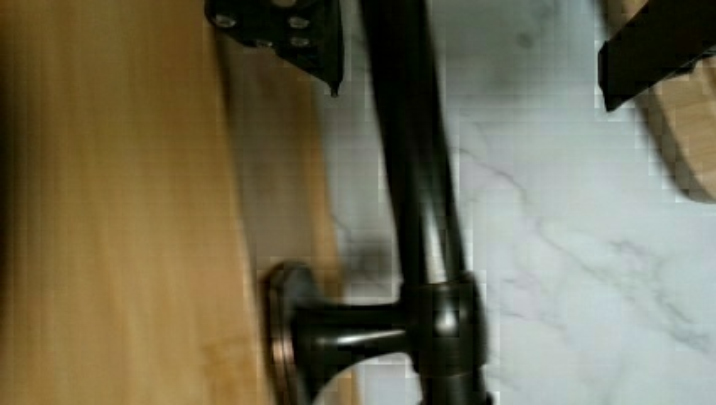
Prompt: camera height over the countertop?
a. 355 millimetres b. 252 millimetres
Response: b.

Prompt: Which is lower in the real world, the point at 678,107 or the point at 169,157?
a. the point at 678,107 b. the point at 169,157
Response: a.

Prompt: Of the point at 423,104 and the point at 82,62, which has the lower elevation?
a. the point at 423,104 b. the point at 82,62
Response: a.

